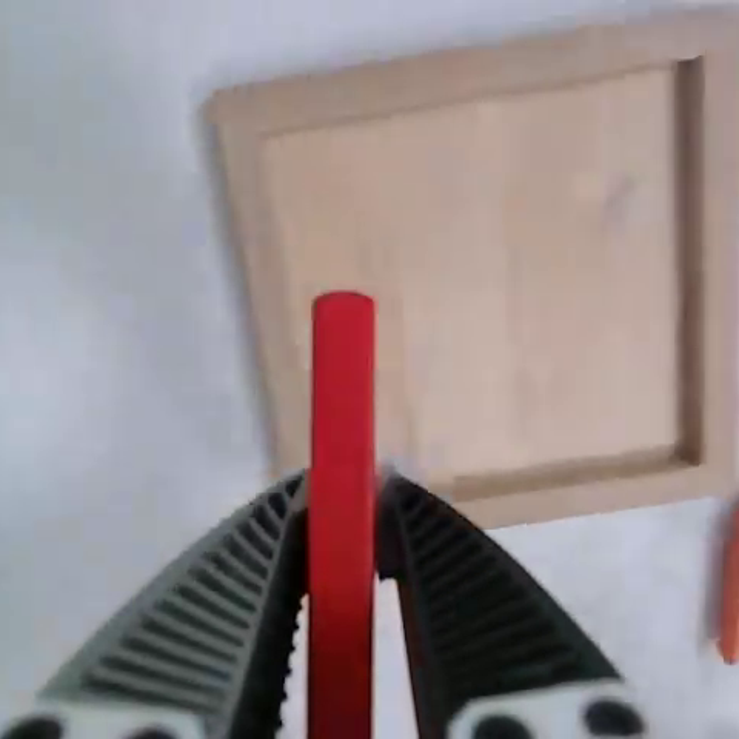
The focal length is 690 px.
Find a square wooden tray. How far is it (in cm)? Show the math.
Pixel: (718, 231)
Edge pixels: (473, 49), (535, 520)
Apparent size = sqrt((535 - 473)^2 + (520 - 49)^2) = 475 px
Physical size ≈ 12.7 cm
Depth = focal length * physical size / apparent size = 690 * 12.7 / 475 = 18.4 cm
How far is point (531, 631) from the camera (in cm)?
8.8
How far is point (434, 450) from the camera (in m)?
0.191
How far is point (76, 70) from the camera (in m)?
0.159
